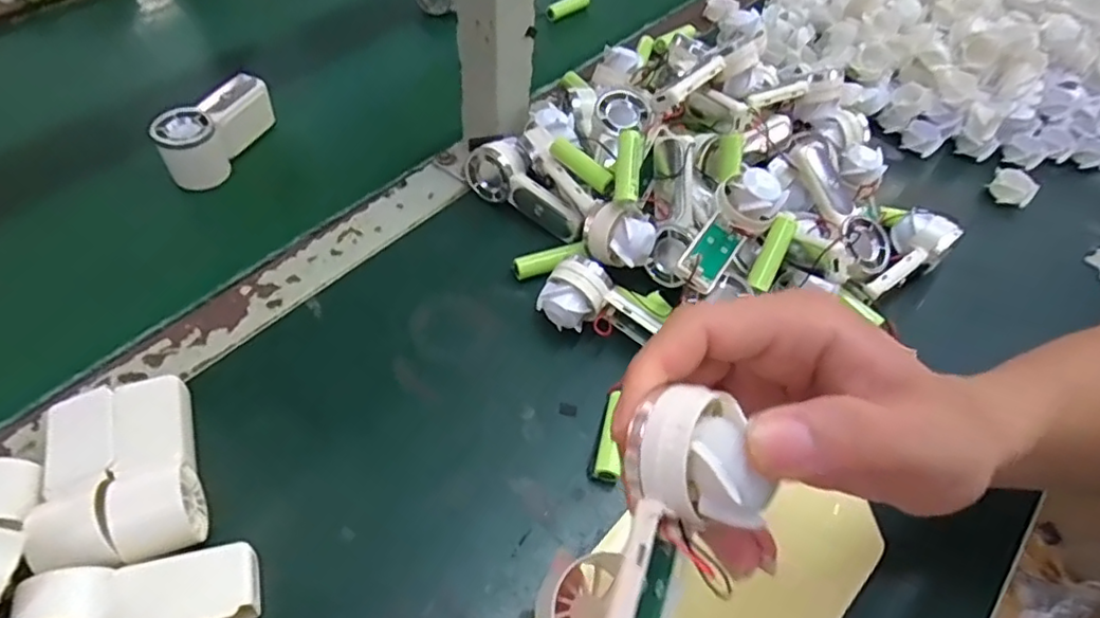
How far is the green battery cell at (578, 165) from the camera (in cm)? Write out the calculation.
Edges: (552, 142), (609, 186)
Physical size ~ 4.7 cm
Apparent size = sqrt((609 - 552)**2 + (186 - 142)**2) = 72 px
Focal length ~ 650 px
Distance = focal length * physical size / apparent size = 650 * 4.7 / 72 = 42.4 cm
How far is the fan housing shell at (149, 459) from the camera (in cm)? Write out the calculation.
Edges: (136, 382), (163, 555)
Physical size ~ 8.7 cm
Apparent size = sqrt((163 - 136)**2 + (555 - 382)**2) = 175 px
Distance = focal length * physical size / apparent size = 650 * 8.7 / 175 = 32.3 cm
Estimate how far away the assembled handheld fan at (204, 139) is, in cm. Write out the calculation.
Edges: (163, 162), (272, 106)
Physical size ~ 9.2 cm
Apparent size = sqrt((272 - 163)**2 + (162 - 106)**2) = 123 px
Distance = focal length * physical size / apparent size = 650 * 9.2 / 123 = 48.6 cm
